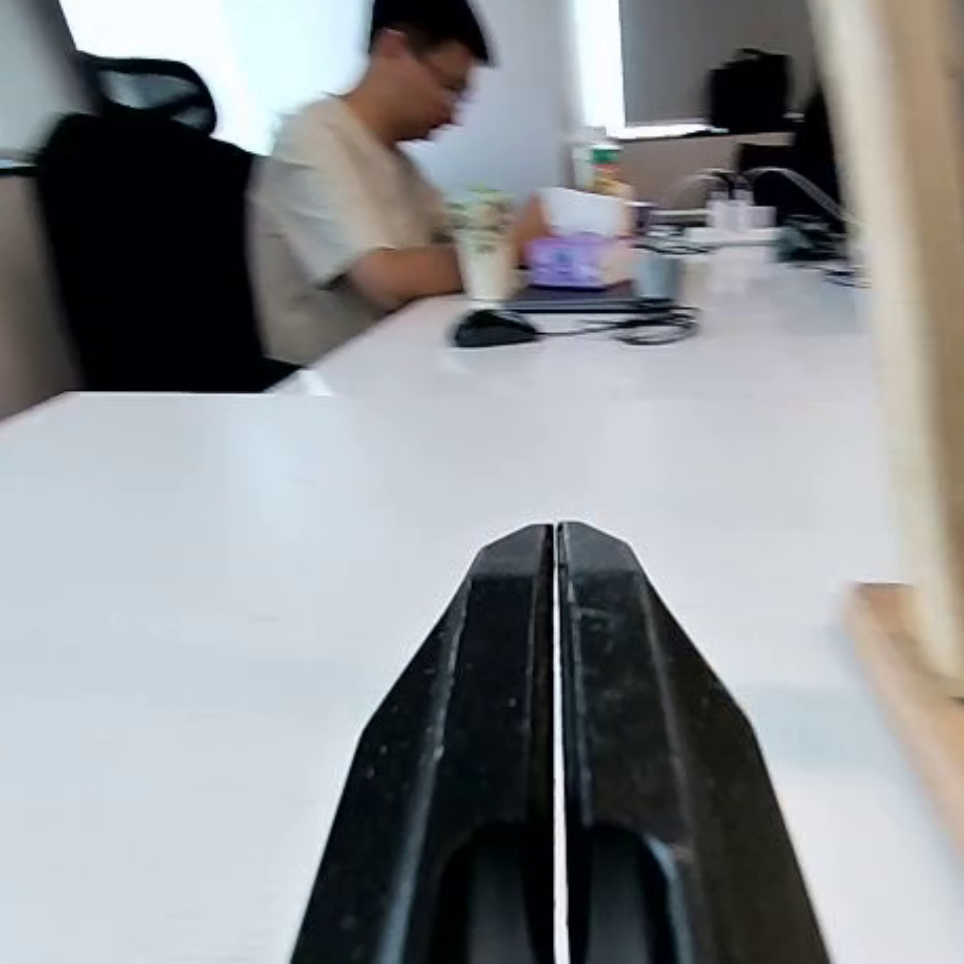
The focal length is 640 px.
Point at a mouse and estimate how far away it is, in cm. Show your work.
Location: (478, 331)
Endpoints: (453, 329), (537, 329)
Apparent span = 537 - 453 = 84 px
Real span ≈ 9.7 cm
Depth = focal length × real span / apparent span = 640 × 9.7 / 84 = 73.9 cm
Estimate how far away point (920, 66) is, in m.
0.15
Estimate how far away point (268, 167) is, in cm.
97.0
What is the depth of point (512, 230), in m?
0.91
